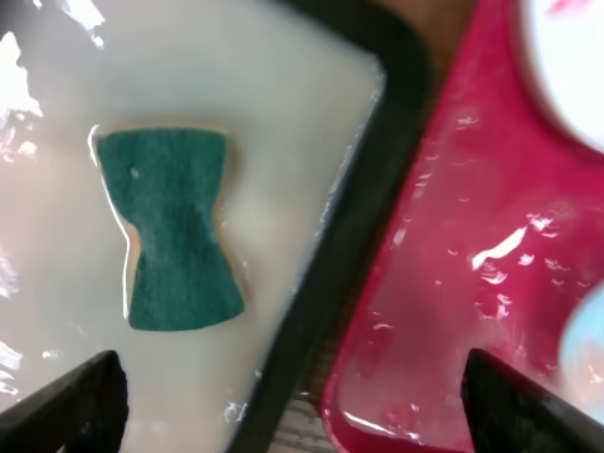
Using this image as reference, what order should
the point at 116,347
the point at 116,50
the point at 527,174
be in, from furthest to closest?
the point at 527,174
the point at 116,347
the point at 116,50

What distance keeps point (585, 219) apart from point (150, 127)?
0.889ft

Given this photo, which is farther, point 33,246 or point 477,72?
point 477,72

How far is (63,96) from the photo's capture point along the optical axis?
17.5 centimetres

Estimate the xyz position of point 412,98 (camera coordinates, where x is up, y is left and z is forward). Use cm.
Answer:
(6.1, -5.2, 19.4)

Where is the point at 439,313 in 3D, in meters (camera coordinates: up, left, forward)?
(-0.054, -0.084, 0.250)

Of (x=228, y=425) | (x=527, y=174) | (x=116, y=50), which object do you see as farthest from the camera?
(x=527, y=174)

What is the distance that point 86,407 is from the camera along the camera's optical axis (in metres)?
0.08

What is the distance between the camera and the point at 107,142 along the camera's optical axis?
7.01 inches

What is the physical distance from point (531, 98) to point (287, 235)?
0.545 ft

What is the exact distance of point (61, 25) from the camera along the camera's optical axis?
170mm

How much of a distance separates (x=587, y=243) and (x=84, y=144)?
30.4 centimetres

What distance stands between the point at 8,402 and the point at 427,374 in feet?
0.75

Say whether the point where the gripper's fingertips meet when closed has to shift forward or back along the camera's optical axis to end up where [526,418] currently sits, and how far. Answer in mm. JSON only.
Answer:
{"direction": "back", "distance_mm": 25}

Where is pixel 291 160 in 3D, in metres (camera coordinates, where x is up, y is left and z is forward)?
(0.033, 0.005, 0.208)

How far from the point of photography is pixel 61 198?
0.597ft

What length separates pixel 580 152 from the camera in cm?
25.7

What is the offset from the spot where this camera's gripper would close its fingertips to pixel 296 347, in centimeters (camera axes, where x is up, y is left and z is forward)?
(-2.9, 0.1, 11.6)

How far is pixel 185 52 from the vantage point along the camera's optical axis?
0.609ft

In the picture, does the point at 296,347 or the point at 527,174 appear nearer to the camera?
the point at 296,347

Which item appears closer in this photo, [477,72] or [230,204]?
[230,204]

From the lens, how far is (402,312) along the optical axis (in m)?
0.24

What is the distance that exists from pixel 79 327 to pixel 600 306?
1.066 ft

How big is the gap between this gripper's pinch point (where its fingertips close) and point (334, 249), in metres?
0.12

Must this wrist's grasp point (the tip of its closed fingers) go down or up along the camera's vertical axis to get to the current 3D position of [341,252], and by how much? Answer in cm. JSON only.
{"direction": "up", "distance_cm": 2.1}

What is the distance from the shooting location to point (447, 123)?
0.23 metres

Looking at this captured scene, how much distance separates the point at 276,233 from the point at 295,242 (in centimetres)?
1.1
